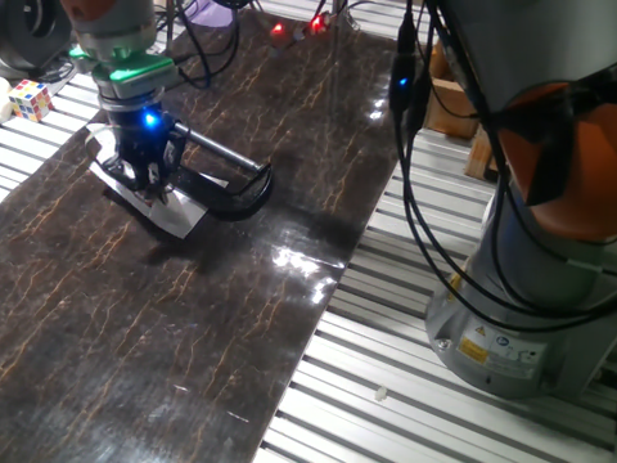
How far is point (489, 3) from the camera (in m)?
0.46
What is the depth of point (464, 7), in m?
0.48
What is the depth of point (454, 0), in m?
0.48
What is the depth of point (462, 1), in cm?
47.7
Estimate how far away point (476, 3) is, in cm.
46.6
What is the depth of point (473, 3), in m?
0.47
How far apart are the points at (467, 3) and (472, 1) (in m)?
0.006
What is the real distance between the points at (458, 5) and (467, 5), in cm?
1.1
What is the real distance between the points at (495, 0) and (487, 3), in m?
0.007
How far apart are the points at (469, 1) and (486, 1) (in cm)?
1.5
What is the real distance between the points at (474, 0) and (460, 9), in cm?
2.0
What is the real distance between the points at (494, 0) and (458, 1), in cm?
3.3
